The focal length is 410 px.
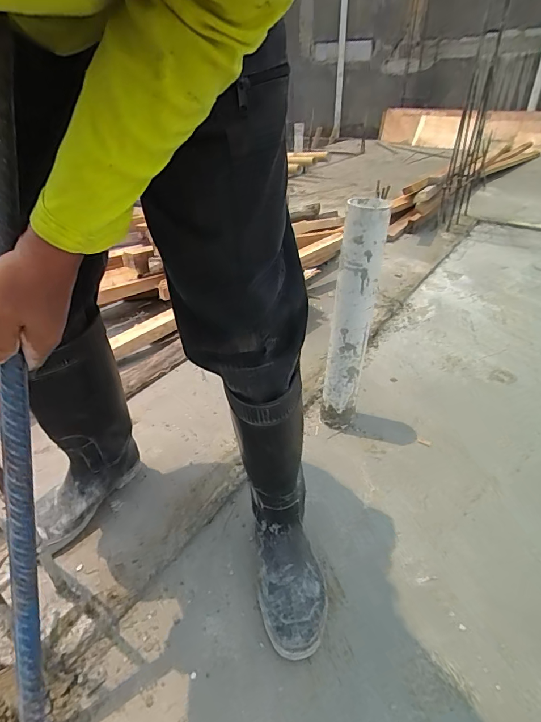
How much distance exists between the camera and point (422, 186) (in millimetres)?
2287

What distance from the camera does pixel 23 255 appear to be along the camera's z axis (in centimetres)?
31.9

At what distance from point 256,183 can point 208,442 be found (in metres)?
0.602

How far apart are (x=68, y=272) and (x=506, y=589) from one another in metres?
0.760

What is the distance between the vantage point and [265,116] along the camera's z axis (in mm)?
372

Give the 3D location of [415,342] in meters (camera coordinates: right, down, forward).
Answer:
(0.445, -0.057, 1.262)

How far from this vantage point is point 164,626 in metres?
0.591

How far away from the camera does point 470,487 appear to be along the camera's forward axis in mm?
797

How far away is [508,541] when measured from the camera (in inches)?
27.86

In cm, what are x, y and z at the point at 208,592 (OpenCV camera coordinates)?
(-9.5, 35.5, 63.0)

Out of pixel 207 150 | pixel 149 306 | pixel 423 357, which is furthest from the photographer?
pixel 149 306

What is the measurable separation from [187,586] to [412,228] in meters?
2.076

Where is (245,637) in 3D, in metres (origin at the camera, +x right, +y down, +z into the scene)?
(-0.035, 0.389, 0.578)

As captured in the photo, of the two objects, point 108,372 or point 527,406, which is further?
point 527,406

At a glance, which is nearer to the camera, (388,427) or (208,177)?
(208,177)

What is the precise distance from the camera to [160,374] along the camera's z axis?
1.068 meters

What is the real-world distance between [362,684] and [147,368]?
784mm

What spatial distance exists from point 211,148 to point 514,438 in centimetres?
87.1

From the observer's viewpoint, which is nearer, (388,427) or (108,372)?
(108,372)

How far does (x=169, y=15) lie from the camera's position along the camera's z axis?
0.854 ft

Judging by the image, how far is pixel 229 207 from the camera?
381 mm

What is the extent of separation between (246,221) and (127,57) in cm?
15.2

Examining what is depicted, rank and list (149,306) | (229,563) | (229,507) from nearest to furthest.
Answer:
(229,563) < (229,507) < (149,306)
